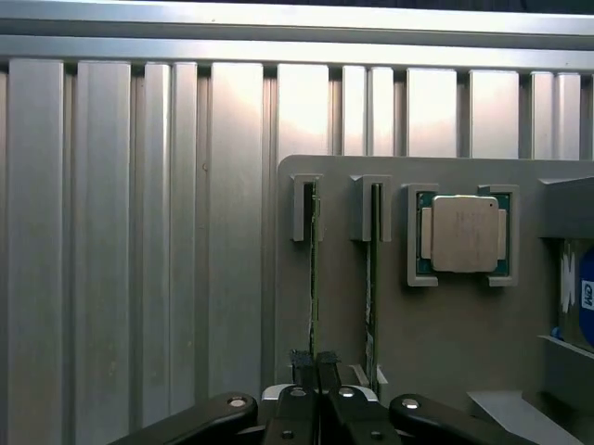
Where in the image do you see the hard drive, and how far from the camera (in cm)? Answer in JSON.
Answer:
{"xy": [585, 297], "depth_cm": 19.6}

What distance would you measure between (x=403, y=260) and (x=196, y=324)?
5.08 inches

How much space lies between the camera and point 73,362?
0.216m

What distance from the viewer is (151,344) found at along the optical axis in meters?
0.218

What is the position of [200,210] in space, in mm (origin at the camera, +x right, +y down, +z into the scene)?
(-57, -10, 220)

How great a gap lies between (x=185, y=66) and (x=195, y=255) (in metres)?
0.115

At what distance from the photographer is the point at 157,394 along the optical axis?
8.56 inches

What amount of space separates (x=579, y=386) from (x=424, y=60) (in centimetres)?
20.4

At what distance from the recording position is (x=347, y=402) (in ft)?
0.312

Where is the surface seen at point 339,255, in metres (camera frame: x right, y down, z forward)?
(0.025, 0.017, 0.214)

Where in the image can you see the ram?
[314,278]

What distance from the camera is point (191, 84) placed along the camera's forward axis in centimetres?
22.0

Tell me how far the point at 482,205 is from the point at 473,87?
0.259ft

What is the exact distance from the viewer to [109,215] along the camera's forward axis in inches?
8.54

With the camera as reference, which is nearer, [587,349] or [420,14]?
[587,349]

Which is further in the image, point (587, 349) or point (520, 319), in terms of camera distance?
point (520, 319)

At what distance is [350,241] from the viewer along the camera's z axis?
0.214 meters

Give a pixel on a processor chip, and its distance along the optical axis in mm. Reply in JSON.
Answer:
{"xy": [460, 235], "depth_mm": 202}

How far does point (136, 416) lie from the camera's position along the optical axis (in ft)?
0.712

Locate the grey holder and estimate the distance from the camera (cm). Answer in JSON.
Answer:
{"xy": [445, 370], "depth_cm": 21.6}
